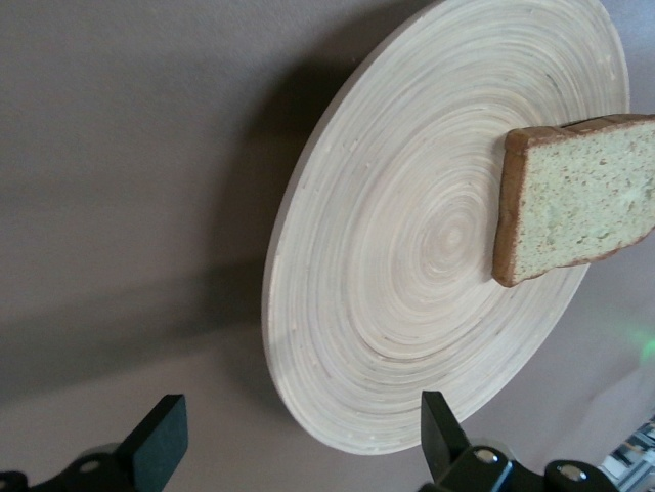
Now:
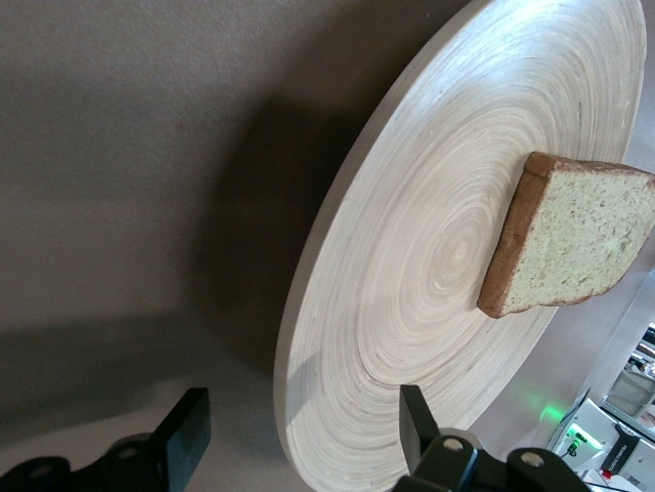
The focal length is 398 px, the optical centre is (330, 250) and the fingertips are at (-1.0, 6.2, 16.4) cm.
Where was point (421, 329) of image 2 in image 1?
[430, 308]
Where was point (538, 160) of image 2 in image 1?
[514, 139]
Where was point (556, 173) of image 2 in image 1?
[533, 149]
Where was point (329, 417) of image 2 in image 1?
[341, 393]
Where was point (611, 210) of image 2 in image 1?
[617, 165]
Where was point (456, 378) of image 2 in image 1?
[484, 343]
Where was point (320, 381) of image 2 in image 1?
[322, 369]
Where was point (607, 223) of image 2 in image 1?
[616, 178]
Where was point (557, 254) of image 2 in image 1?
[562, 219]
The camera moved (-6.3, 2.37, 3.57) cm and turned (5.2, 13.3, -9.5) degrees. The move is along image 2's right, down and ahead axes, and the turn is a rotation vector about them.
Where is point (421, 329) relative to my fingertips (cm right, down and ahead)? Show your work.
Match in image 1: (430, 308)
Lens distortion: small
With the camera's turn undone = (430, 308) rotated by (-5.2, -13.3, 9.5) degrees = (323, 351)
Disparity in x = 323 - 421 = -98 px
Pixels from centre = 323 - 330 = -7 px
Depth = (focal length * move right - pixels from centre * move ahead) / disparity = (398 * (-6.3) - (-7) * 3.57) / (-98) = (-2507.4 - (-24.99)) / (-98) = -2482.41 / (-98) = 25.3 cm
Right of the camera = (x - centre x) * depth / focal length = (421 - 330) * 25.3 / 398 = 5.8 cm
Down from the camera = (y - centre y) * depth / focal length = (329 - 250) * 25.3 / 398 = 5.0 cm
Offset = (right, down, depth) - fingertips = (5.8, 5.0, 25.3) - (-1.0, 6.2, 16.4) = (6.8, -1.2, 8.9) cm
Between the fingers? no
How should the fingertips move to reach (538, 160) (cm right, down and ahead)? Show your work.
Match in image 1: (514, 139)
Lens distortion: small
With the camera's turn undone = (514, 139) rotated by (-5.2, -13.3, 9.5) degrees = (420, 205)
Disparity in x = 420 - 538 = -118 px
Pixels from centre = 420 - 330 = 90 px
Depth = (focal length * move right - pixels from centre * move ahead) / disparity = (398 * (-6.3) - 90 * 3.57) / (-118) = (-2507.4 - 321.3) / (-118) = -2828.7 / (-118) = 24.0 cm
Right of the camera ~ 12.7 cm
Down from the camera ~ -5.5 cm
Offset = (right, down, depth) - fingertips = (12.7, -5.5, 24.0) - (-1.0, 6.2, 16.4) = (13.7, -11.7, 7.6) cm
Between the fingers? no
